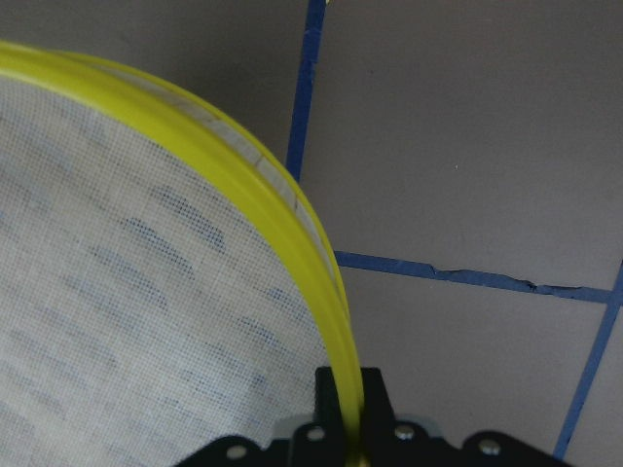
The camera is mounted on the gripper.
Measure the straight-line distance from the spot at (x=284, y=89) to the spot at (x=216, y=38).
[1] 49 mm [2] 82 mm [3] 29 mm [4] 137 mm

1

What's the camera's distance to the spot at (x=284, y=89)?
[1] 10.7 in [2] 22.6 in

1

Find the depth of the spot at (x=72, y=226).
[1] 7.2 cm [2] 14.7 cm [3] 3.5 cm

2

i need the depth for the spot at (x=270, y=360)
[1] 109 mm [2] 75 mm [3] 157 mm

3

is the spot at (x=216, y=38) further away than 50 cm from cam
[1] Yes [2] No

2

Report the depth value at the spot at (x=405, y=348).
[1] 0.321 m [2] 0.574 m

1

